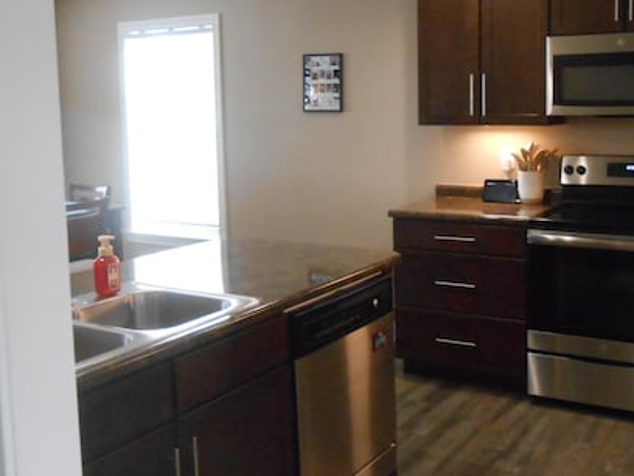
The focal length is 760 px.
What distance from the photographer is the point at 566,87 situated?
3.60 metres

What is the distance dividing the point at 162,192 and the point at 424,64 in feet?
7.91

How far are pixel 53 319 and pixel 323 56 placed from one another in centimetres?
359

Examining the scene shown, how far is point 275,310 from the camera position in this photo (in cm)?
217

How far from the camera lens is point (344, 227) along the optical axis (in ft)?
15.6

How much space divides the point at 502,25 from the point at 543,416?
6.25 ft

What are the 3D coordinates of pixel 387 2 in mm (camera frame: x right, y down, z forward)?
(411, -1373, 4334)

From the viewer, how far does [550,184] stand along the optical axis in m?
3.98

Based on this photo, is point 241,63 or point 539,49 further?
point 241,63

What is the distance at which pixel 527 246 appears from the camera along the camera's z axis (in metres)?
3.51

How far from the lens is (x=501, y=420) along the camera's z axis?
3.43 m

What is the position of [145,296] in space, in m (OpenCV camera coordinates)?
(-0.52, 0.17, 2.36)

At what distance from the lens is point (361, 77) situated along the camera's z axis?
179 inches

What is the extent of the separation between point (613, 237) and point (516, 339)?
27.4 inches

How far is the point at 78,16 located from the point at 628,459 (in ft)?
15.8

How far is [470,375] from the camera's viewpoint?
3.89 m

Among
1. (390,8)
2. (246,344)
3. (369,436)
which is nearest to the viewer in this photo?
(246,344)

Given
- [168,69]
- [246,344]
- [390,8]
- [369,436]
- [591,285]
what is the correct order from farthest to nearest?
1. [168,69]
2. [390,8]
3. [591,285]
4. [369,436]
5. [246,344]

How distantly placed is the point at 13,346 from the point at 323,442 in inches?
53.4

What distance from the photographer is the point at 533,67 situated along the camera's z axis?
3.68 meters

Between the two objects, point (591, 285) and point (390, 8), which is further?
point (390, 8)

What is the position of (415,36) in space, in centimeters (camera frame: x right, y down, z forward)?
(57, -116, 428)

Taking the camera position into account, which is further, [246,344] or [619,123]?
[619,123]
